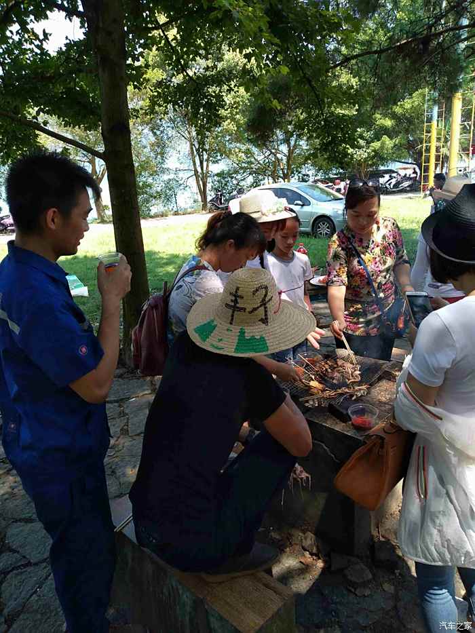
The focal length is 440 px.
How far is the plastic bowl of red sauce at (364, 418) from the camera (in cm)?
214.1
